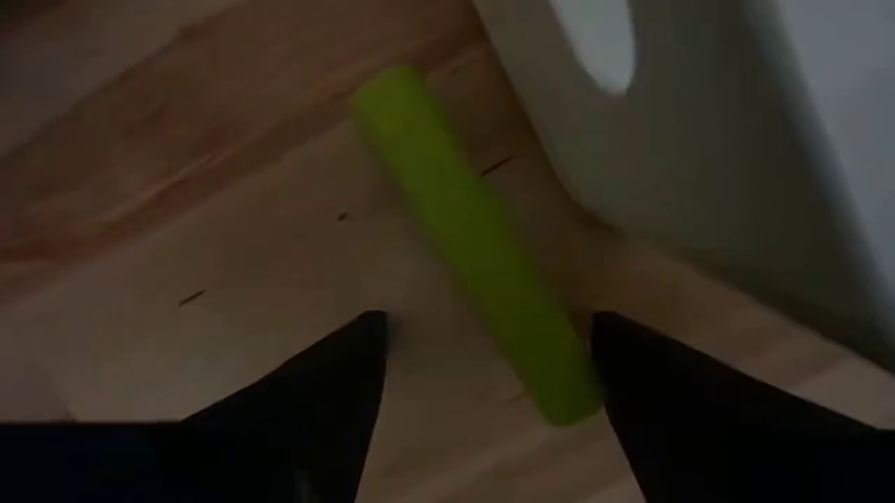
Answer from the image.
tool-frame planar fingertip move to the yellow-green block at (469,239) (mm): left: 6, then up: 27
